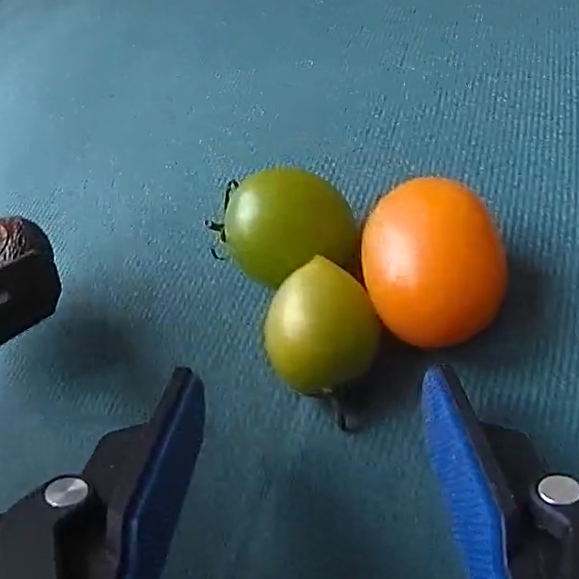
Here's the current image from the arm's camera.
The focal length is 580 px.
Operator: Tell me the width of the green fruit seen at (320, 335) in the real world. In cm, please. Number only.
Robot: 2.9
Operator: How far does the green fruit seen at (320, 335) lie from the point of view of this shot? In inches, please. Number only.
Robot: 5.1
